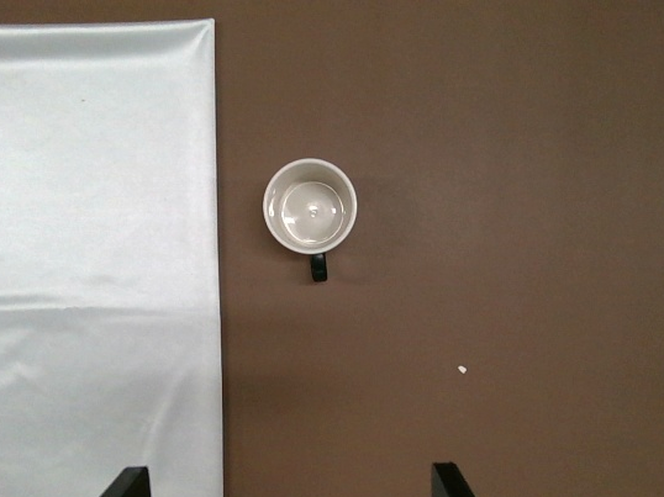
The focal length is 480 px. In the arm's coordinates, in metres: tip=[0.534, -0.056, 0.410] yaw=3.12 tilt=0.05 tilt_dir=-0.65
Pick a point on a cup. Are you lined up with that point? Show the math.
Cup: pixel (311, 196)
Where the gripper would land: (326, 318)
Error right in the picture ≈ -0.015 m
Error up in the picture ≈ 0.146 m
Picture right, in the arm's axes = (cos(yaw), sin(yaw)) = (cos(3.12), sin(3.12)) = (-1.000, 0.022)
Picture up, in the arm's axes = (-sin(yaw), cos(yaw)) = (-0.022, -1.000)
Move = error right × picture right + error up × picture up = -0.015 × (-1.000, 0.022) + 0.146 × (-0.022, -1.000) = (0.012, -0.146) m
Goal = tip + move = (0.534, -0.056) + (0.012, -0.146) = (0.546, -0.202) m
Length of the move = √(0.012² + (-0.146)²) = 0.146 m
Lined up (within 0.02 m)? 0.146 ≥ 0.02, so no
